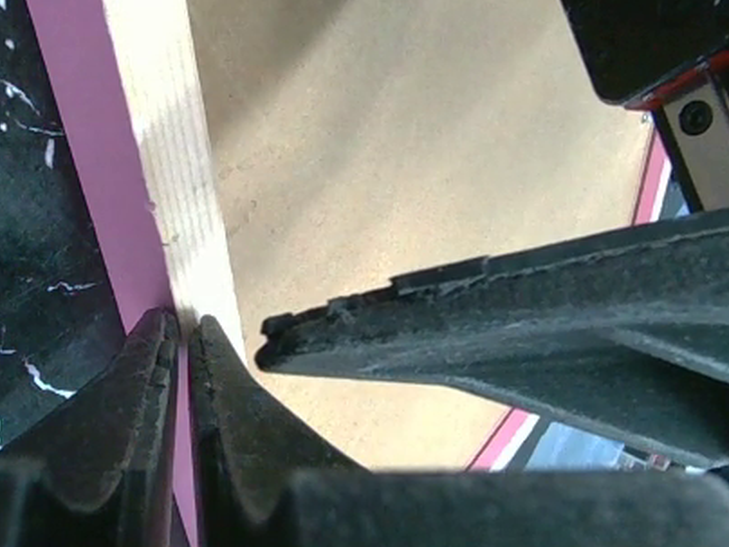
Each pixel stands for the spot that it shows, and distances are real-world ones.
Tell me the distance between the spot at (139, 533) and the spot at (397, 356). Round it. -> 4cm
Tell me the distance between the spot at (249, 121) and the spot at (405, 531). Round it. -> 13cm
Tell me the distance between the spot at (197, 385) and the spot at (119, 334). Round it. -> 6cm
